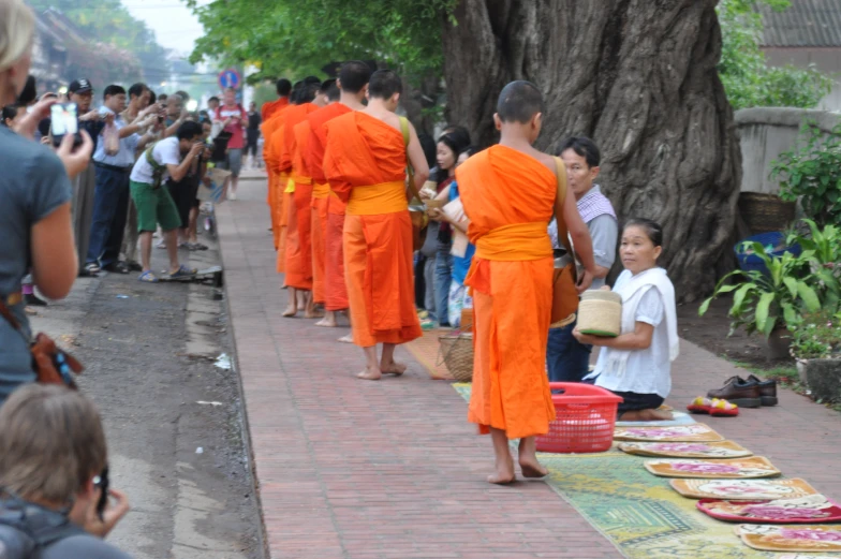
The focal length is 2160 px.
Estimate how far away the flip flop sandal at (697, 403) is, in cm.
1330.4
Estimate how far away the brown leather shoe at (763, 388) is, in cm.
1377.5
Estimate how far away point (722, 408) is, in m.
13.190
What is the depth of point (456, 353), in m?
14.690
